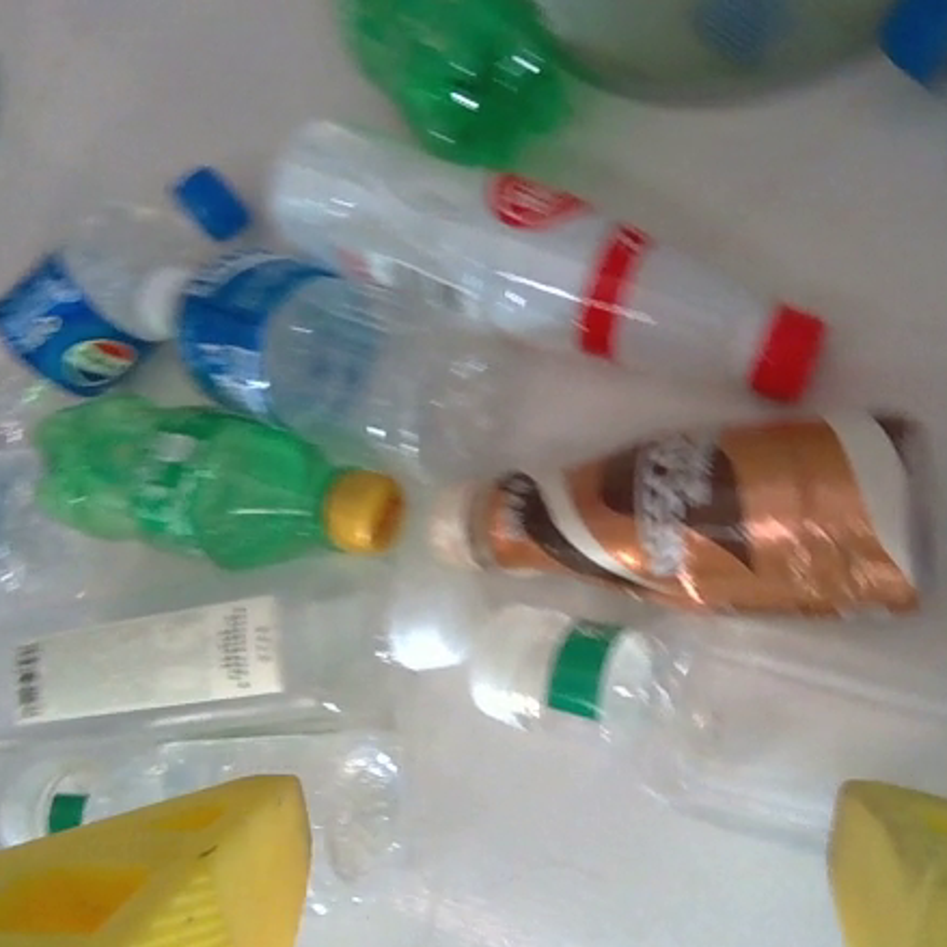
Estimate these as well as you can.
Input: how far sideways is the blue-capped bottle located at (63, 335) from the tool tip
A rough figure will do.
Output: Left 0.21m.
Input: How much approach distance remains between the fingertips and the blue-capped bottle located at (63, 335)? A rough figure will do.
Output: 0.28m.
